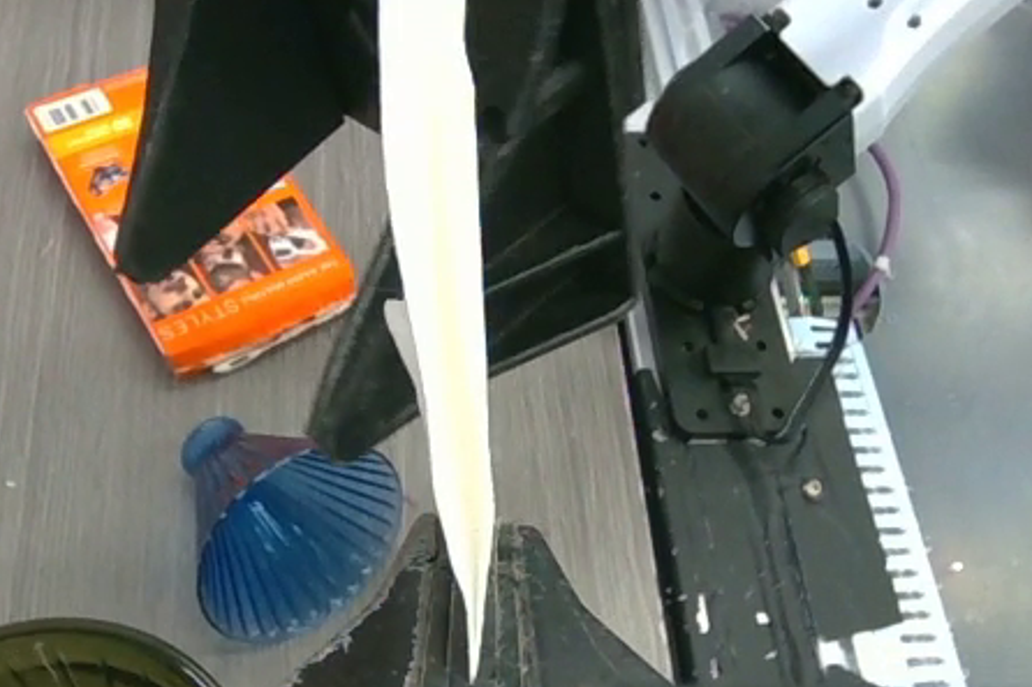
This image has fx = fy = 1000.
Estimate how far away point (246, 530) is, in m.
0.41
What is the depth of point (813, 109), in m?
0.41
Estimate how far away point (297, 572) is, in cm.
42.5
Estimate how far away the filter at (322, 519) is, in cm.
41.4
